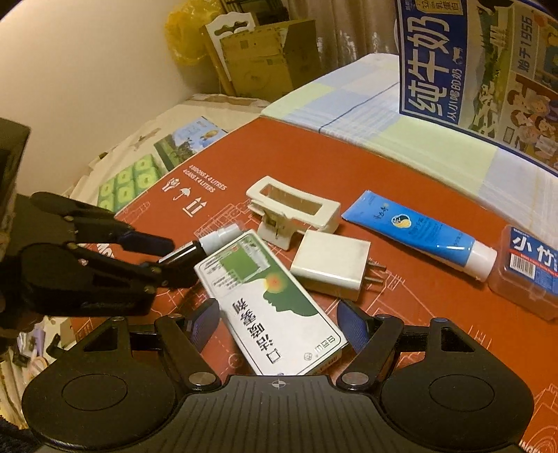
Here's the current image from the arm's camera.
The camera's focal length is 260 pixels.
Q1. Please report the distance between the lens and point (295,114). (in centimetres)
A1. That's 37.0 centimetres.

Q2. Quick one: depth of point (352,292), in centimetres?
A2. The camera is 16.9 centimetres from point (352,292).

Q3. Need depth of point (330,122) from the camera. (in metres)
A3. 0.338 metres.

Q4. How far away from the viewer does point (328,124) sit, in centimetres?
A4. It's about 33.4 centimetres away.

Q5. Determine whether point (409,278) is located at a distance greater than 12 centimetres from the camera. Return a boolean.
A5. True

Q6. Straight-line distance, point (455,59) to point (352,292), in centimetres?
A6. Around 30.5 centimetres, point to point.

